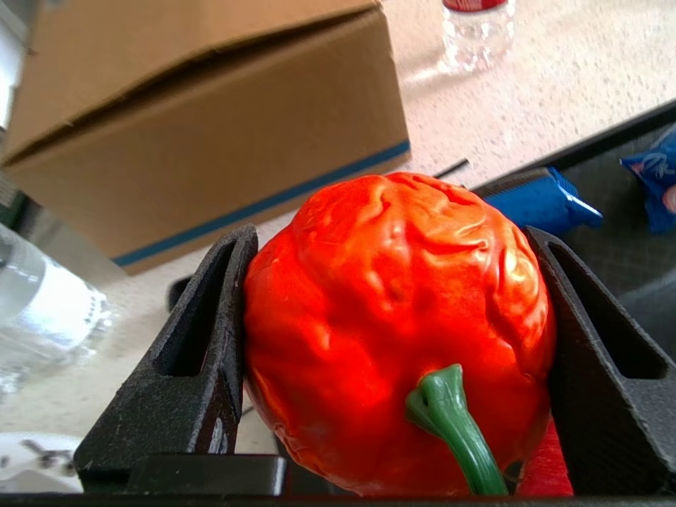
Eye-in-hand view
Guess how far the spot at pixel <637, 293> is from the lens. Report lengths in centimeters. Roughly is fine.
The spot at pixel <637, 293> sits about 29 cm away.
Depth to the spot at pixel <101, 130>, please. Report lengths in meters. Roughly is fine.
0.31 m.
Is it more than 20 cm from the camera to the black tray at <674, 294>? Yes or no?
yes
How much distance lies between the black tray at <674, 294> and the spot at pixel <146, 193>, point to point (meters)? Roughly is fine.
Roughly 0.38 m.
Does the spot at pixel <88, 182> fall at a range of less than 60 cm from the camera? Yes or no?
yes
